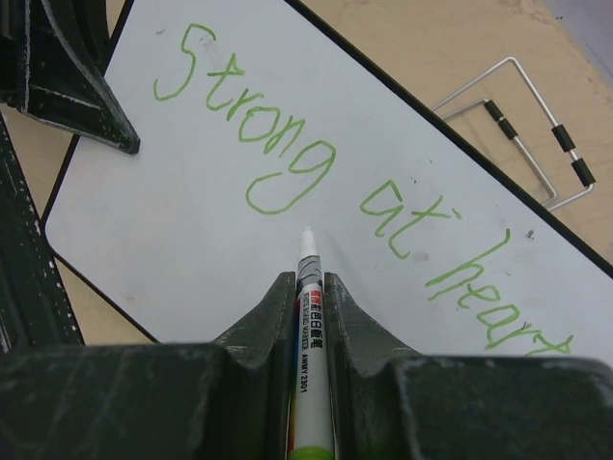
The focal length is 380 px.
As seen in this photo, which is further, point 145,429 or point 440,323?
point 440,323

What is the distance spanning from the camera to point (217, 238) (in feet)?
0.907

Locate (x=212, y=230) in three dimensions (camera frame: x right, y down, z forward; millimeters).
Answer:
(-67, 0, 275)

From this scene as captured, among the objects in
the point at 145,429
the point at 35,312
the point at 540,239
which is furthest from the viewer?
the point at 35,312

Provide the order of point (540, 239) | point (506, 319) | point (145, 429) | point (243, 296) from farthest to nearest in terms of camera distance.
point (243, 296)
point (506, 319)
point (540, 239)
point (145, 429)

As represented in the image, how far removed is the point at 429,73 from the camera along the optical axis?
48.3 cm

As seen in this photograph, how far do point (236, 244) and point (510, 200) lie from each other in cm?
18.0

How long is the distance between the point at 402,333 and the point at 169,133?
208 mm

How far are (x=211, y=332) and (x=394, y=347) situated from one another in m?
0.251

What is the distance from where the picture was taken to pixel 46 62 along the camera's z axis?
0.234 m

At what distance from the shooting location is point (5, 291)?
38.2 centimetres

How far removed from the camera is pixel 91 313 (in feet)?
1.264

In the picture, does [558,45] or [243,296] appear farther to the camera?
[558,45]

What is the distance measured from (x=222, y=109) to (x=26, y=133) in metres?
0.331

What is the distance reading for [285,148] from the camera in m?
0.246

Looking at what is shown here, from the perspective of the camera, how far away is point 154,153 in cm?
26.0

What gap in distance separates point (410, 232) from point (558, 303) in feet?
0.323

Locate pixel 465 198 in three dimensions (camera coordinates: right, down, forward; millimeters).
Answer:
(94, -18, 222)

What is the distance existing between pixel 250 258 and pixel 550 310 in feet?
0.654

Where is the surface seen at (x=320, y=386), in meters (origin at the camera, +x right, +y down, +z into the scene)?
(0.003, 0.038, 0.092)

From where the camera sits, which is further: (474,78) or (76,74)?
(474,78)

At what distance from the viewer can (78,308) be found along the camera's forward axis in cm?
38.6

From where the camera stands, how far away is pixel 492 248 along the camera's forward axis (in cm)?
22.7
